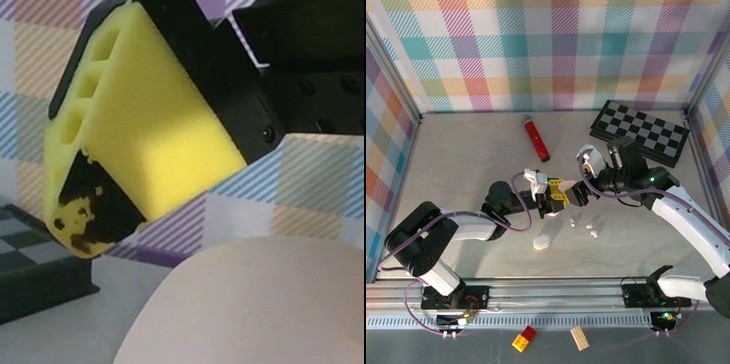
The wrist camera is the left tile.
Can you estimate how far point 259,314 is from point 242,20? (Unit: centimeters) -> 11.0cm
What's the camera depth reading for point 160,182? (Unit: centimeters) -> 14.9cm
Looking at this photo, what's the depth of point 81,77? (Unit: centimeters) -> 15.1cm
